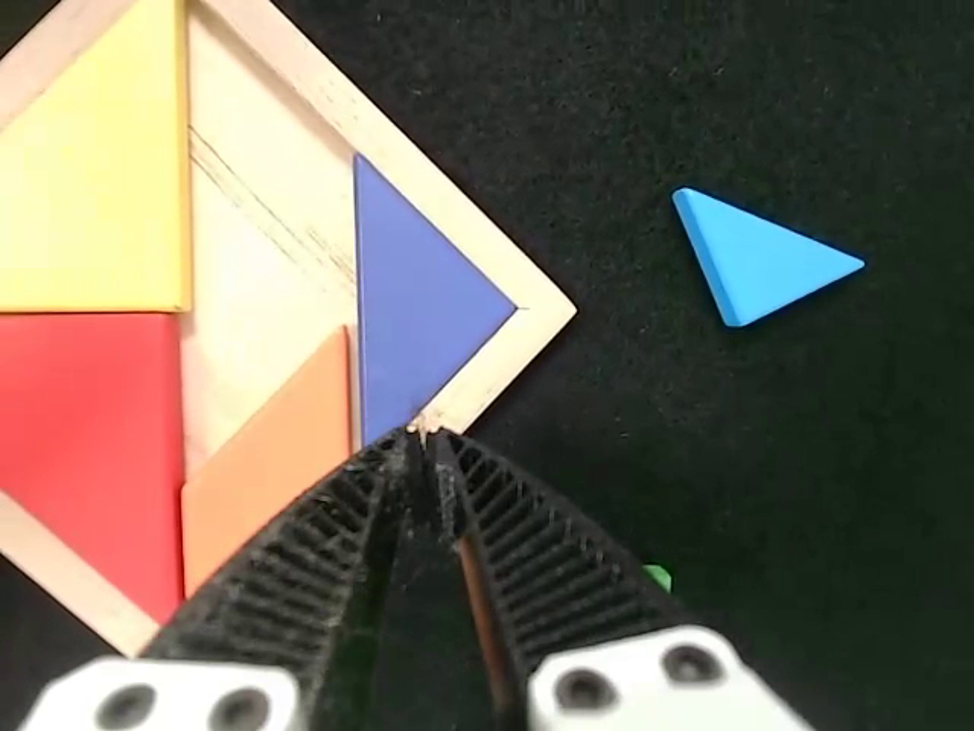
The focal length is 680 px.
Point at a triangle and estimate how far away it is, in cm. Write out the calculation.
Position in the image: (758, 265)
Edges: (729, 325), (771, 222)
Size in pixels = √((771 - 729)² + (325 - 222)²) = 111 px
True size ≈ 2.5 cm
Distance from the camera = focal length · true size / size in pixels = 680 · 2.5 / 111 = 15.3 cm
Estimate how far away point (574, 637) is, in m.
0.083
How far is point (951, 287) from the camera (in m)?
0.168
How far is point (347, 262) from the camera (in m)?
0.149
